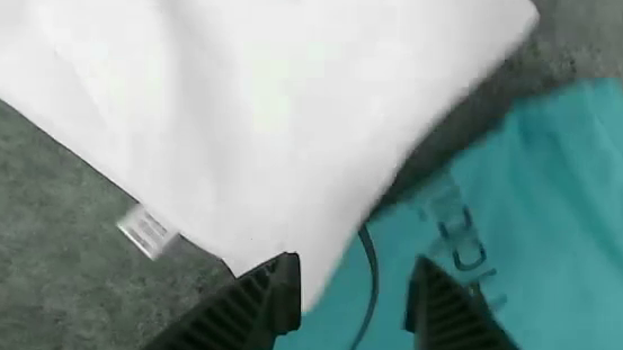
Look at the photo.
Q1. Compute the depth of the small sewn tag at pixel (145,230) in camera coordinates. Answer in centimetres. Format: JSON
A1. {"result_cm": 17.7}

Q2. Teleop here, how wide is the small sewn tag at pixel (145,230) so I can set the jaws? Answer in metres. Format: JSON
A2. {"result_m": 0.012}

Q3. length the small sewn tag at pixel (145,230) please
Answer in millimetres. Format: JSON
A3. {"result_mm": 17}

